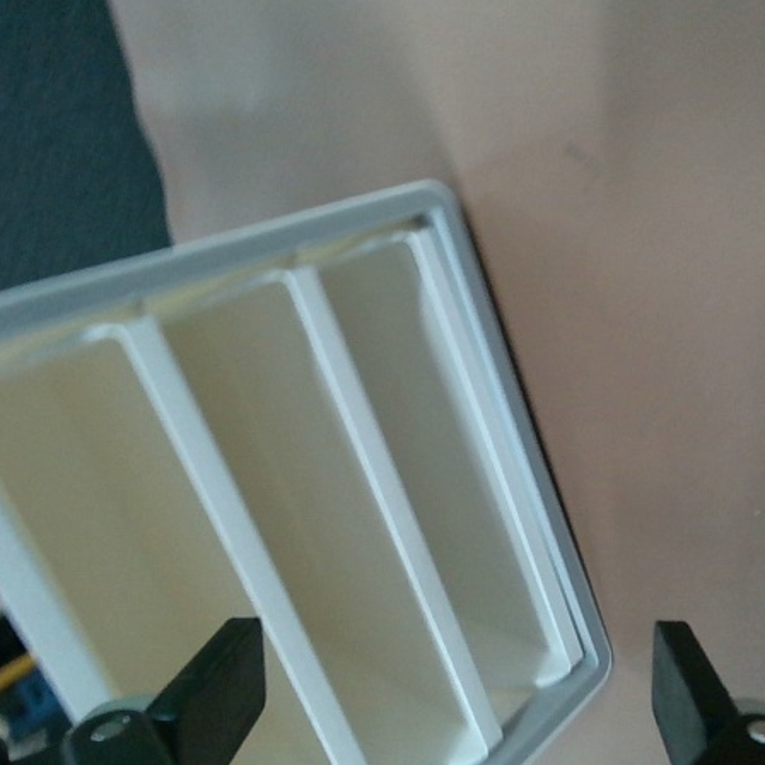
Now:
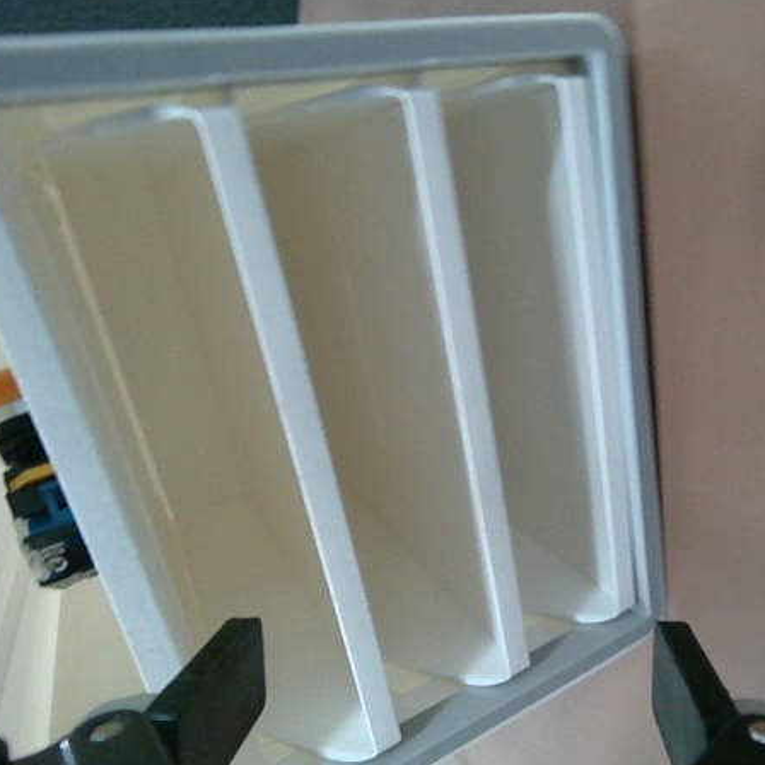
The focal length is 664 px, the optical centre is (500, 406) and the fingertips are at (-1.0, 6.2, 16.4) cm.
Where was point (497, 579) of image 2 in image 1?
[454, 663]
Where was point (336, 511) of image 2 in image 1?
[299, 637]
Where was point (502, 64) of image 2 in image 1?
[362, 233]
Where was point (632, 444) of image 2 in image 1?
[542, 512]
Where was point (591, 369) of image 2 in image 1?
[492, 458]
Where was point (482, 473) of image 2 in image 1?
[419, 569]
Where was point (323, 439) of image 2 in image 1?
[275, 573]
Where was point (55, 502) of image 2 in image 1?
[33, 697]
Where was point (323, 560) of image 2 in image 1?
[295, 684]
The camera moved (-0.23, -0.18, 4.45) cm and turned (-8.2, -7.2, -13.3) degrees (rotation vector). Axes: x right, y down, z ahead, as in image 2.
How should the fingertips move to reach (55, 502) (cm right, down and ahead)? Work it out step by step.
Same point in image 1: (33, 697)
Lens distortion: small
Corrected for the turn = (33, 697) rotated by (8.2, 7.2, 13.3) degrees = (125, 482)
Shift in x = 125 − 55 = 70 px
Pixels from centre = 125 − 500 = -375 px
Depth = (focal length × move right − pixels from centre × move ahead) ÷ shift = (664 × (-0.23) − (-375) × 4.45) ÷ 70 = (-152.72 − (-1668.75)) ÷ 70 = 1516.03 ÷ 70 = 21.7 cm
Right of the camera ≈ -14.7 cm
Down from the camera ≈ 3.2 cm
From the fingertips = (right, down, depth) − fingertips = (-14.7, 3.2, 21.7) − (-1.0, 6.2, 16.4) = (-13.7, -3.0, 5.3) cm
Would the fingertips close on that exact spot? no
